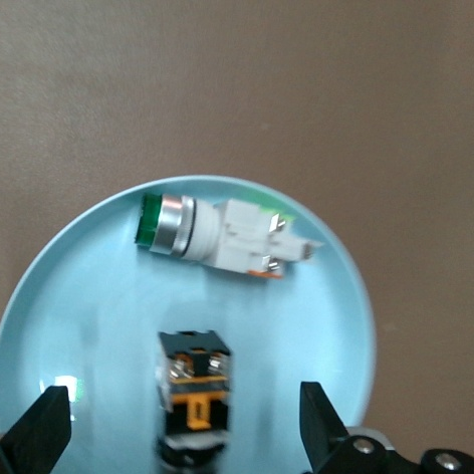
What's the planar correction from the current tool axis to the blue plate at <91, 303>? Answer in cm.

Aligning the claw with the blue plate at <91, 303> in the end effector's frame takes 4.7 centimetres left and 3.2 centimetres up.

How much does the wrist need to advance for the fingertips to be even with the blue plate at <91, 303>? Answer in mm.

About 24 millimetres.

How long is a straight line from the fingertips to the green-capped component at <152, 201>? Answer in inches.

Around 3.3 inches to the green-capped component at <152, 201>.

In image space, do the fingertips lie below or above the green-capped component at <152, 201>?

In the photo, the fingertips are below the green-capped component at <152, 201>.

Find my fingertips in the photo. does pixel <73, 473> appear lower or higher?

Pixel <73, 473> is lower in the photo.

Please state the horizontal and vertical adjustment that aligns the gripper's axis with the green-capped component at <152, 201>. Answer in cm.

The gripper should go 1.6 centimetres left and 8.1 centimetres up.

